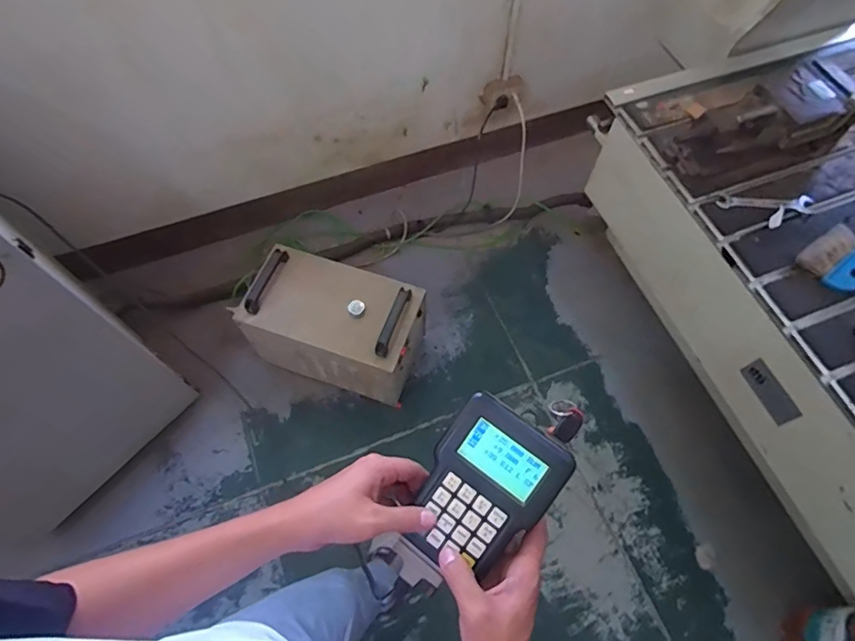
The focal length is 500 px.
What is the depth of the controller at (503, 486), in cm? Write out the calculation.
Edges: (489, 393), (425, 562)
Physical span across the line of sight ≈ 16.1 cm
Span in the image = √((489 − 425)² + (562 − 393)²) = 181 px
Distance = focal length × physical span / span in the image = 500 × 16.1 / 181 = 44.5 cm
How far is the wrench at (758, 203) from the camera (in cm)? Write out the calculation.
Edges: (718, 199), (811, 205)
Physical span across the line of sight ≈ 19.0 cm
Span in the image = √((811 − 718)² + (205 − 199)²) = 93 px
Distance = focal length × physical span / span in the image = 500 × 19.0 / 93 = 102.2 cm
